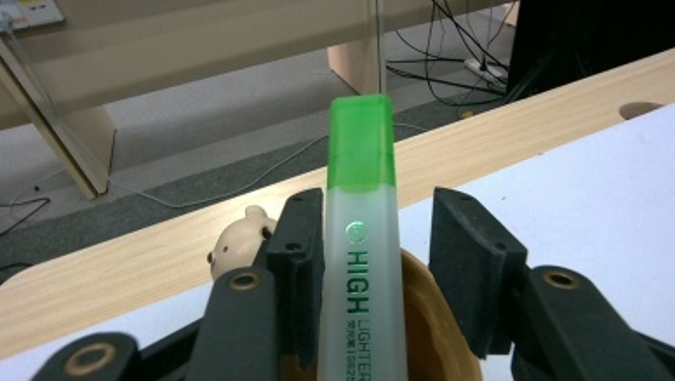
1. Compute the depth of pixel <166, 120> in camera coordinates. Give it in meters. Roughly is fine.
1.94
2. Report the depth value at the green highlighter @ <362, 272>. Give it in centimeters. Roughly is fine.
9
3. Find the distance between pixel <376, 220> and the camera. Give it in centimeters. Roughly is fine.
10
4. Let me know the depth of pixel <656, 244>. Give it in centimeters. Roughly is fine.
21
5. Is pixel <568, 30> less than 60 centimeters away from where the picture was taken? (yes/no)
No
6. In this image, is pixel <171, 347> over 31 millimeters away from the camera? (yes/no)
Yes
